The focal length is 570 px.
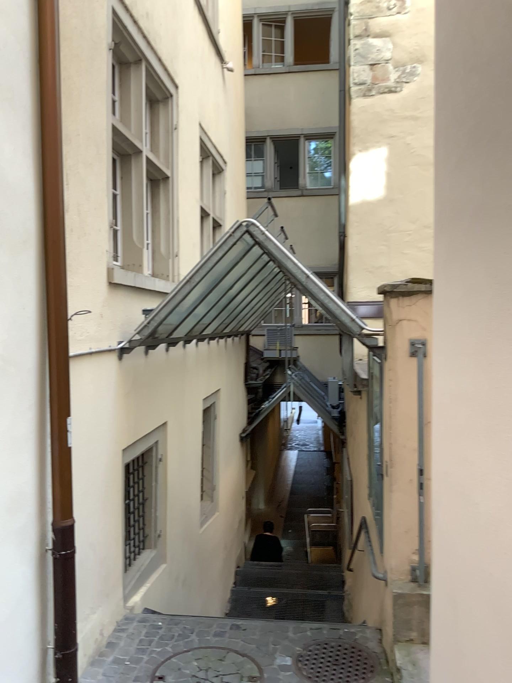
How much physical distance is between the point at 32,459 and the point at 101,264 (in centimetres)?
150

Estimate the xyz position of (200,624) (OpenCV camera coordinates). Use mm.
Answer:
(-394, 1966, 3916)

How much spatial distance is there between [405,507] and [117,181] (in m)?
2.93

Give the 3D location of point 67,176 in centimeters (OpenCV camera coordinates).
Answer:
(-103, -89, 308)

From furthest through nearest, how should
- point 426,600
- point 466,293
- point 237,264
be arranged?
point 237,264
point 426,600
point 466,293

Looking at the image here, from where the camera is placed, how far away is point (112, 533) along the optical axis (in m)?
3.84

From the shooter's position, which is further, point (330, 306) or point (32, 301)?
point (330, 306)

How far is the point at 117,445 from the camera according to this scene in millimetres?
3926

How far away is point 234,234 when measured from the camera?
12.9 ft

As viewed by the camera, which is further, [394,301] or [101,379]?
[101,379]

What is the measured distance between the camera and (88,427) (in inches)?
137

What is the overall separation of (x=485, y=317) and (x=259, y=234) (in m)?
2.63

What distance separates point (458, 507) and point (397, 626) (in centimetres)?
218

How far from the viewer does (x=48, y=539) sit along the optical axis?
2693 millimetres

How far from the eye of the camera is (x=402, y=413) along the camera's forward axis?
11.1ft

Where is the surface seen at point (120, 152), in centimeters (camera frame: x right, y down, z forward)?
(-100, -137, 416)

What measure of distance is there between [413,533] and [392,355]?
42.8 inches

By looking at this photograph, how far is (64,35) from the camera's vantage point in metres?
2.95

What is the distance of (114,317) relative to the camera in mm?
3910

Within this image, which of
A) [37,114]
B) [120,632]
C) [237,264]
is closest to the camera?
[37,114]

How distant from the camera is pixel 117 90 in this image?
13.6ft

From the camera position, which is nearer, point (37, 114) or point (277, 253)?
point (37, 114)

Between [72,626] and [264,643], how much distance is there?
135cm
